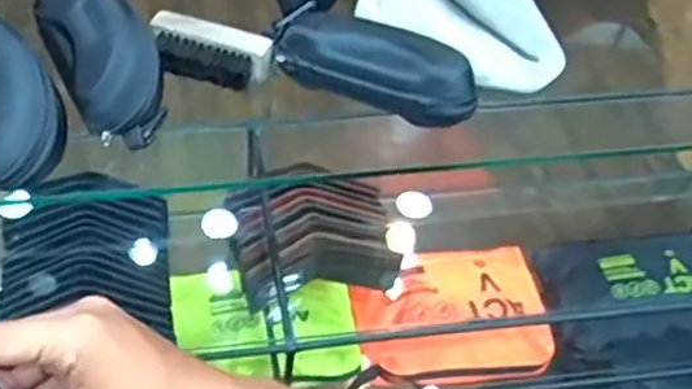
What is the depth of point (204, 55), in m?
0.572
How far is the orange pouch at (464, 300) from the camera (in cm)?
115.4
